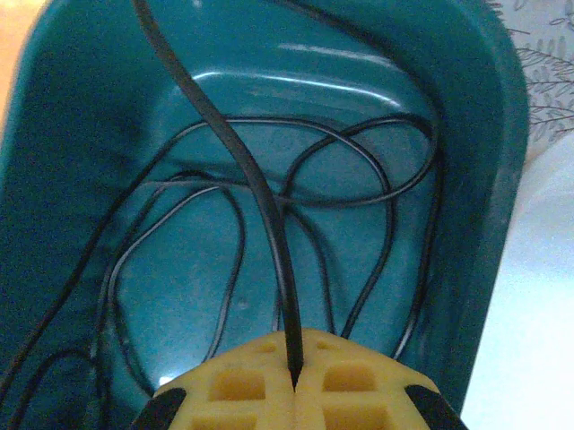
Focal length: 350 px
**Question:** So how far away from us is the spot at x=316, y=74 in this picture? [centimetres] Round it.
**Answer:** 15 cm, roughly.

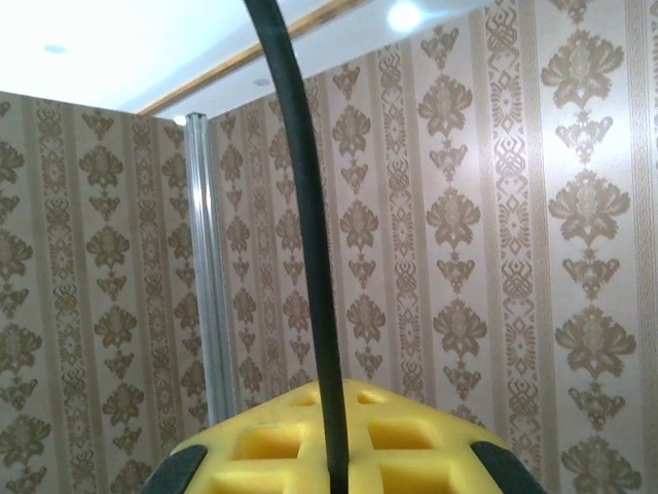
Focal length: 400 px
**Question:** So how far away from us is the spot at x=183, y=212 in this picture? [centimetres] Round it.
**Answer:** 77 cm, roughly.

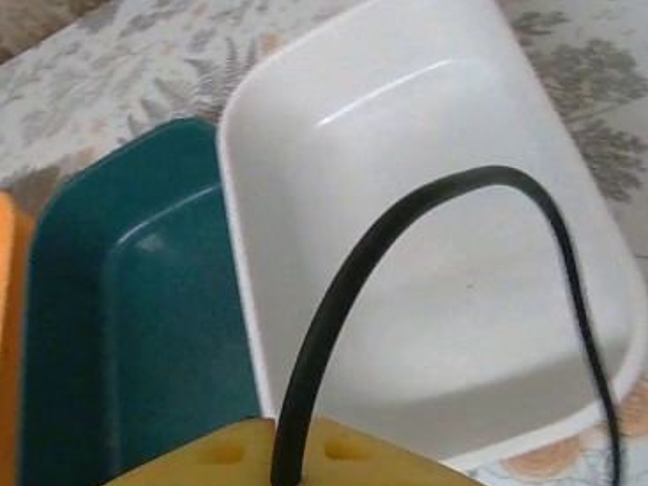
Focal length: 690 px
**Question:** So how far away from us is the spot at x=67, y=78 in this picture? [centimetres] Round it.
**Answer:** 61 cm, roughly.

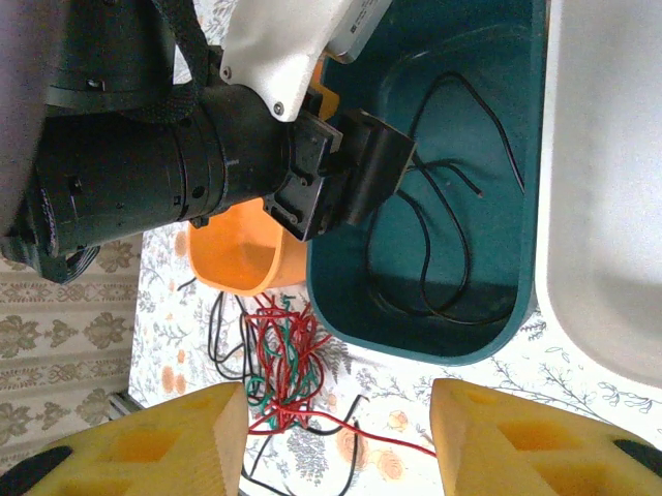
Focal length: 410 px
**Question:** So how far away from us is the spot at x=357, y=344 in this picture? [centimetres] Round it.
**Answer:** 27 cm, roughly.

